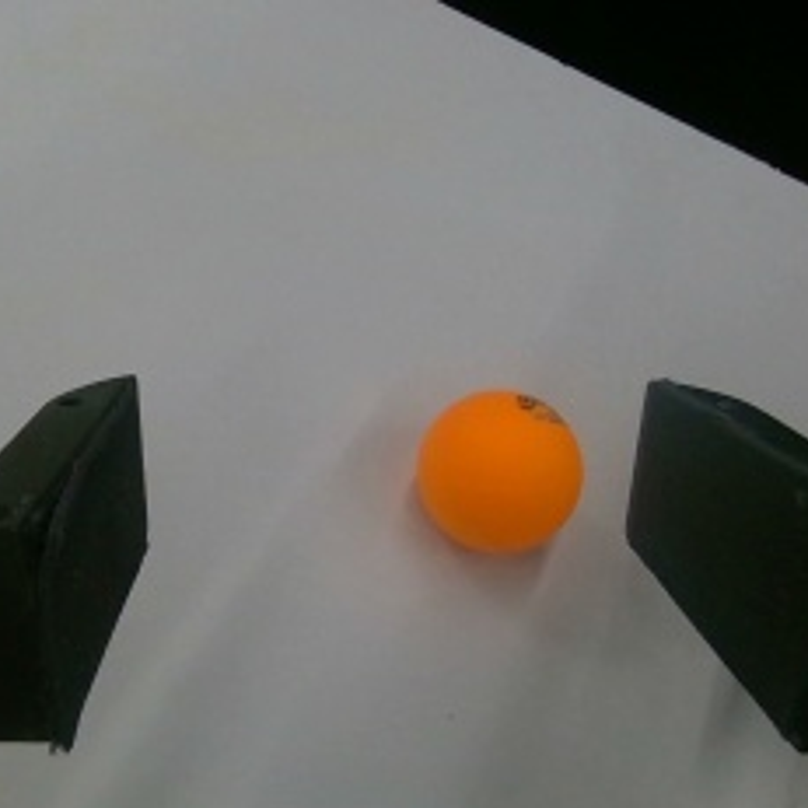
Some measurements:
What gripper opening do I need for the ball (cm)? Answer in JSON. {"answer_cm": 4}
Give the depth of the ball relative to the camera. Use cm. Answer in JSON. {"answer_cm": 17}
